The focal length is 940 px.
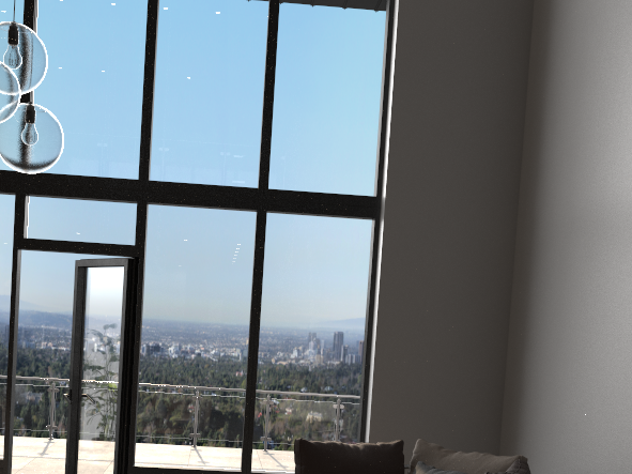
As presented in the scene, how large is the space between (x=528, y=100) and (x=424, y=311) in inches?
64.8

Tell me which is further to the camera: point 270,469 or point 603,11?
point 270,469

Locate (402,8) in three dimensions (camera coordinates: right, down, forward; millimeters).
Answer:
(595, -1569, 6889)

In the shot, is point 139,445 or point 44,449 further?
point 44,449

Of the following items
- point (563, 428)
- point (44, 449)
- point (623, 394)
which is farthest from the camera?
point (44, 449)

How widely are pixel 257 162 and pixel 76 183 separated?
1304mm

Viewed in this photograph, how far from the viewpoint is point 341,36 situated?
710cm

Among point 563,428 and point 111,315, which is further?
point 111,315

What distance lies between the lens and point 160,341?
6759 mm

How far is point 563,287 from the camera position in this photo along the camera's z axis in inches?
229

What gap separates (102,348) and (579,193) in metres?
3.60

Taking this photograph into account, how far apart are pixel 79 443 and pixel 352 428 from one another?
2172 mm

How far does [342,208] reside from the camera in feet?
22.6

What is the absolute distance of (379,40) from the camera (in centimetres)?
713

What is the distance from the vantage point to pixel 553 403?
5745 millimetres

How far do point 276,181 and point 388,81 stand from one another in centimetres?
107

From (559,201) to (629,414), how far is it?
1.72m

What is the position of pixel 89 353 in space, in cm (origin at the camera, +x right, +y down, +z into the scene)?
(-177, 90, 718)

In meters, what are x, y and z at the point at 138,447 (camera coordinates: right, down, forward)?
(-1.30, 1.53, 6.67)

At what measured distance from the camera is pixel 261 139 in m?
6.86

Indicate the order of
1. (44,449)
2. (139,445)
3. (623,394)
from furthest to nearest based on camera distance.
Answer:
(44,449) > (139,445) > (623,394)

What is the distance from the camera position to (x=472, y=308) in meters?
6.75

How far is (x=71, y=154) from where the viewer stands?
6814 mm
